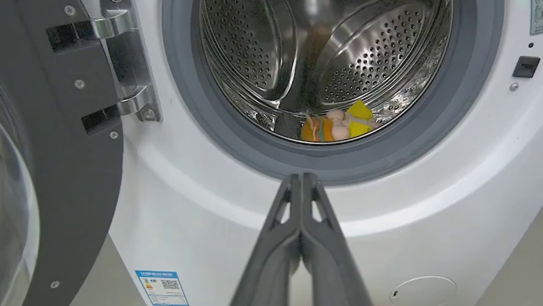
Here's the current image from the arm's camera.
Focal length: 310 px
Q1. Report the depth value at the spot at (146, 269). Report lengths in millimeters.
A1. Around 507 mm.

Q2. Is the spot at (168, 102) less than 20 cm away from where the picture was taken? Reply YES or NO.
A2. NO

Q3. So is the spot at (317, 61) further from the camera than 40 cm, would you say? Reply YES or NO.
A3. YES

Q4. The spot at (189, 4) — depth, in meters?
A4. That's 0.300 m.

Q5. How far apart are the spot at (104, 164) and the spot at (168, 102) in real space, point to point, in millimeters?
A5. Best guess: 95 mm.

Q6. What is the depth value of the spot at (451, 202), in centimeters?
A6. 37.2 cm.

